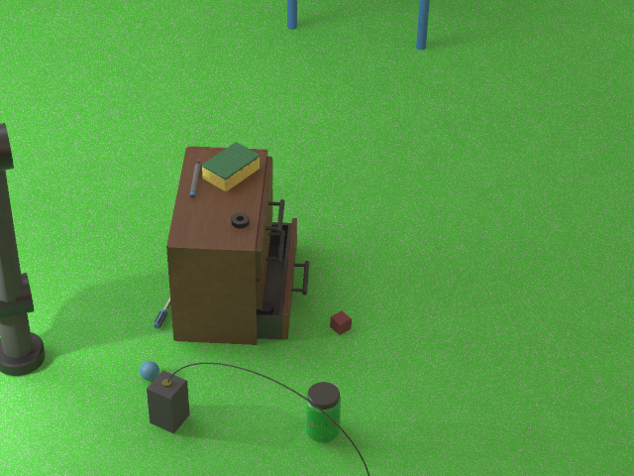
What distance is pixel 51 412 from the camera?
9.780ft

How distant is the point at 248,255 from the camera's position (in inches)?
116.58

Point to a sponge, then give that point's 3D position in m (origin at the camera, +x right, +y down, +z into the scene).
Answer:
(231, 167), at (-0.187, -0.155, 3.099)

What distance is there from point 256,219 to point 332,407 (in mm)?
446

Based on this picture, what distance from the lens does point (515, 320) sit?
320.5 cm

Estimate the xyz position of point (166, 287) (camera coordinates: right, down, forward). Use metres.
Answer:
(-0.346, 0.113, 3.272)

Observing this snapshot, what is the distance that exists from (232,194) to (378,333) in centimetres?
45.3

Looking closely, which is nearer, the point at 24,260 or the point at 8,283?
the point at 8,283

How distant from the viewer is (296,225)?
3315 mm

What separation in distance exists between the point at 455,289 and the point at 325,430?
0.561m

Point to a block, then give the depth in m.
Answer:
[341, 322], 3.144 m

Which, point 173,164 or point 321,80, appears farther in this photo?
point 321,80

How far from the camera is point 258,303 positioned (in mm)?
3068

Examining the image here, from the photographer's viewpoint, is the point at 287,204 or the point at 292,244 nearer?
the point at 292,244

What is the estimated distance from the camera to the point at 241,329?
10.194 feet

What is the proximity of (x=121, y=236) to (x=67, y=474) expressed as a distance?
2.386ft

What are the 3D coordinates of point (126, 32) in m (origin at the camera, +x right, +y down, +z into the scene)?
(-0.547, -0.590, 4.067)

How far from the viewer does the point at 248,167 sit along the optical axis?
311.8cm

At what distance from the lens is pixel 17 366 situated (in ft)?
9.955
